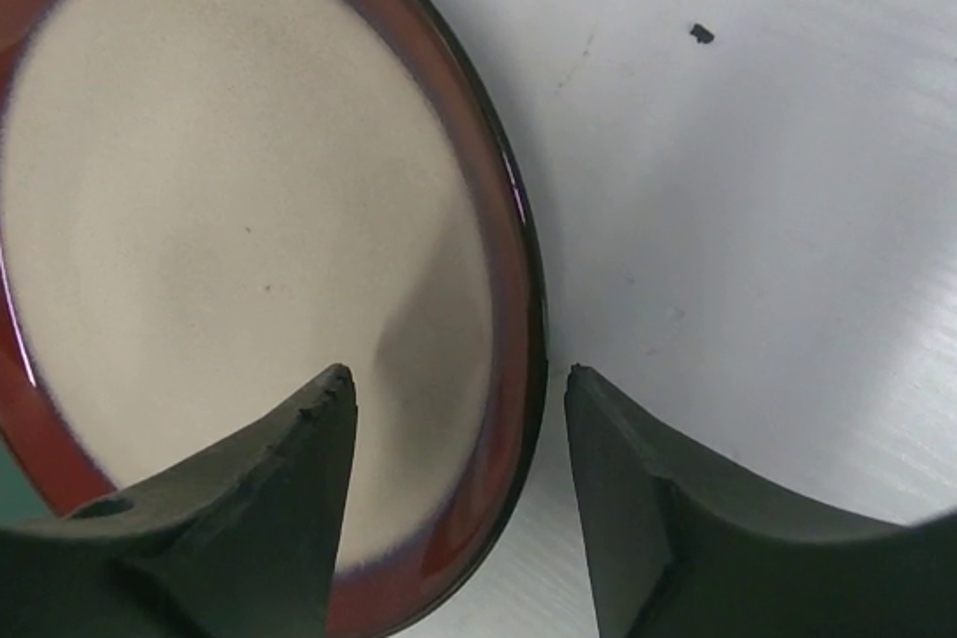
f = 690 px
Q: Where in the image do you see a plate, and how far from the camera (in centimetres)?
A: column 235, row 228, 17.8cm
